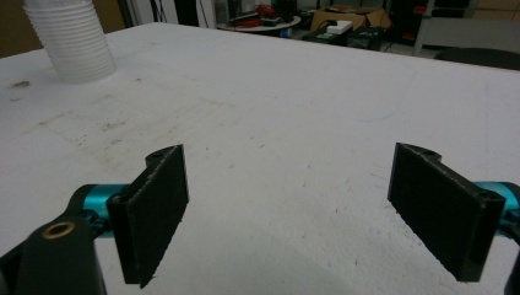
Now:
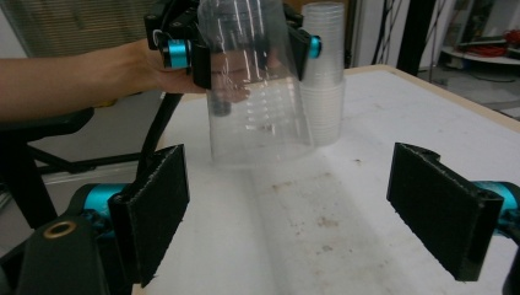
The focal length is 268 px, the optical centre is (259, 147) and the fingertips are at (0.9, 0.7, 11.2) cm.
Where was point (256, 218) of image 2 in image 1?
[22, 152]
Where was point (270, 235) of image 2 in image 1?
[44, 157]
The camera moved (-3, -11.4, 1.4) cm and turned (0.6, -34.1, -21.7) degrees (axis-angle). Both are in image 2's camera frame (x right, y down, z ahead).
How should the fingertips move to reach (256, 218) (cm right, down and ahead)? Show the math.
Same point in image 1: (22, 152)
Lens distortion: small
Corrected for the turn = (22, 152) rotated by (-0.6, 34.1, 21.7) degrees = (232, 112)
Parallax in y = 112 − 218 = -106 px
Pixels from centre = 112 − 147 = -35 px
Depth = (focal length × move down − pixels from centre × move ahead) ÷ parallax = (268 × (-11.4) − (-35) × 1.4) ÷ (-106) = (-3055.2 − (-49)) ÷ (-106) = -3006.2 ÷ (-106) = 28.4 cm
Right of the camera = (x − centre x) × depth ÷ focal length = (256 − 259) × 28.4 ÷ 268 = -0.3 cm
Down from the camera = (y − centre y) × depth ÷ focal length = (218 − 147) × 28.4 ÷ 268 = 7.5 cm
From the fingertips = (right, down, depth) − fingertips = (-0.3, 7.5, 28.4) − (0.9, 0.7, 11.2) = (-1.2, 6.8, 17.2) cm
Between the fingers? no
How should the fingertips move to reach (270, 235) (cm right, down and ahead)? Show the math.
Same point in image 1: (44, 157)
Lens distortion: small
Corrected for the turn = (44, 157) rotated by (-0.6, 34.1, 21.7) degrees = (242, 121)
Parallax in y = 121 − 235 = -114 px
Pixels from centre = 121 − 147 = -26 px
Depth = (focal length × move down − pixels from centre × move ahead) ÷ parallax = (268 × (-11.4) − (-26) × 1.4) ÷ (-114) = (-3055.2 − (-36.4)) ÷ (-114) = -3018.8 ÷ (-114) = 26.5 cm
Right of the camera = (x − centre x) × depth ÷ focal length = (270 − 259) × 26.5 ÷ 268 = 1.1 cm
Down from the camera = (y − centre y) × depth ÷ focal length = (235 − 147) × 26.5 ÷ 268 = 8.7 cm
From the fingertips = (right, down, depth) − fingertips = (1.1, 8.7, 26.5) − (0.9, 0.7, 11.2) = (0.2, 8.0, 15.3) cm
Between the fingers? no
